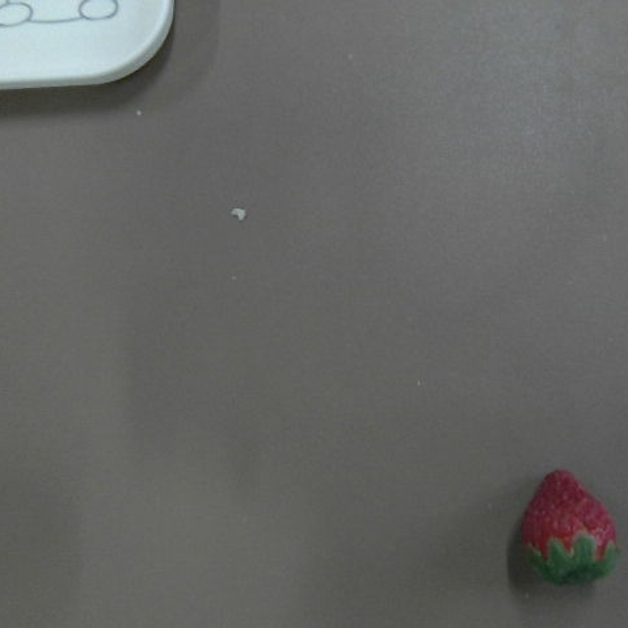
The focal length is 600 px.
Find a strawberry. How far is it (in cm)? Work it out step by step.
Pixel: (567, 527)
Edges: (535, 566), (599, 502)
Span in the image = sqrt((599 - 535)**2 + (566 - 502)**2) = 91 px
True span ~ 3.1 cm
Distance = focal length * true span / span in the image = 600 * 3.1 / 91 = 20.4 cm
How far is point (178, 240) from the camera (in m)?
0.26
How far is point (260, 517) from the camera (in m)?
0.23
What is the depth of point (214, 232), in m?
0.26
